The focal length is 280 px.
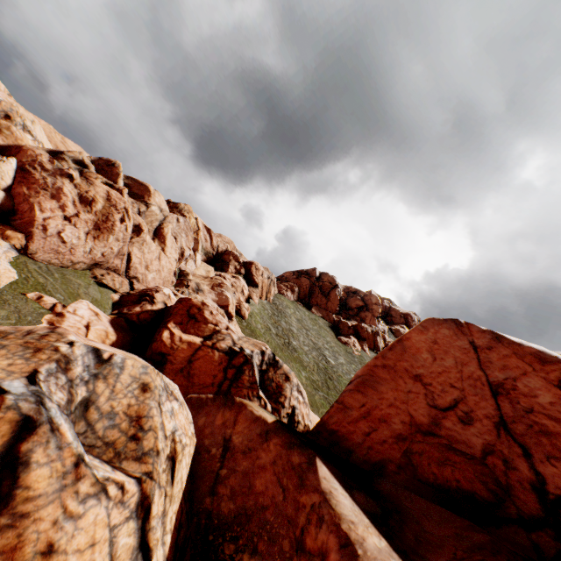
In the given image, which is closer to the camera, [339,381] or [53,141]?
[339,381]

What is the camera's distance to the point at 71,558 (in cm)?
522

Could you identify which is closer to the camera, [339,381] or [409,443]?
[409,443]

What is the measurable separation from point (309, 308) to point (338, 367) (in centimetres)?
2166

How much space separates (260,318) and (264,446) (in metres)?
30.2

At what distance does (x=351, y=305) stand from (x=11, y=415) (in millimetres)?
76247

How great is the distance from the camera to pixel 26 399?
563 centimetres

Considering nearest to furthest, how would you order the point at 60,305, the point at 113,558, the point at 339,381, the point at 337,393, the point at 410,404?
the point at 113,558, the point at 60,305, the point at 410,404, the point at 337,393, the point at 339,381

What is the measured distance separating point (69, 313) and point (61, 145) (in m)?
90.8

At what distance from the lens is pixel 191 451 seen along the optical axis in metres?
10.2

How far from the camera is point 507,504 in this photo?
1302 centimetres

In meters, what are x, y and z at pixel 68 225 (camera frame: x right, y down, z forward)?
(-12.18, -3.15, 16.14)

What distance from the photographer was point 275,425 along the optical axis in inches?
463

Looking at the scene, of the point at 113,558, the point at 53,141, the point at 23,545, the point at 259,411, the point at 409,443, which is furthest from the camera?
the point at 53,141

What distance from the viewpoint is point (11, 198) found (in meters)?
15.4

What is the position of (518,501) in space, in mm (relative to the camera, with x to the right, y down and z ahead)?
(11056, 10282, 13031)

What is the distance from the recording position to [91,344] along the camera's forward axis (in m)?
8.44

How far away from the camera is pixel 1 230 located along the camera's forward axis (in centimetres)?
1397

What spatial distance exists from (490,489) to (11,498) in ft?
58.2

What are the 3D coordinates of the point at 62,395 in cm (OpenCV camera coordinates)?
(-502, 266, 646)

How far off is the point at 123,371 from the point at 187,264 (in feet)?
90.7

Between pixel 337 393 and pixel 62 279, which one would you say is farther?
pixel 337 393

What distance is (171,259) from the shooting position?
25781mm
